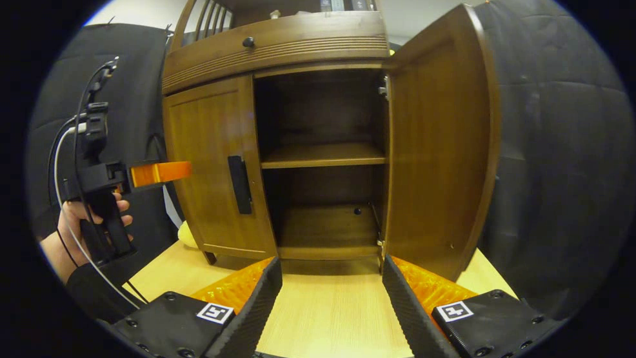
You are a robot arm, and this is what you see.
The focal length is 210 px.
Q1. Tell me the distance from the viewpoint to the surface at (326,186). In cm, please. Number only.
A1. 78

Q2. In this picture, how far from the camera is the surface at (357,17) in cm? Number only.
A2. 29

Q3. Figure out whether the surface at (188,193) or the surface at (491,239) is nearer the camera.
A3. surface at (188,193)

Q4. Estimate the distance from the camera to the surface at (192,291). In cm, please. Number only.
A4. 46

